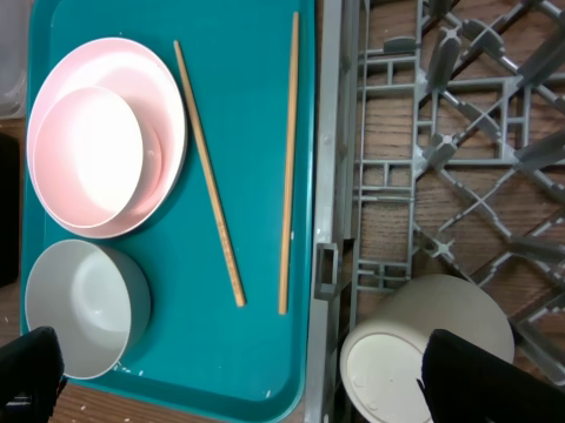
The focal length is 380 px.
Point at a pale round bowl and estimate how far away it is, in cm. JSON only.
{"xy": [87, 291], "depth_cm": 37.8}
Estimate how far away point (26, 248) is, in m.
0.399
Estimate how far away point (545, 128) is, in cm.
24.0
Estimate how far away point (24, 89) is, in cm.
41.5
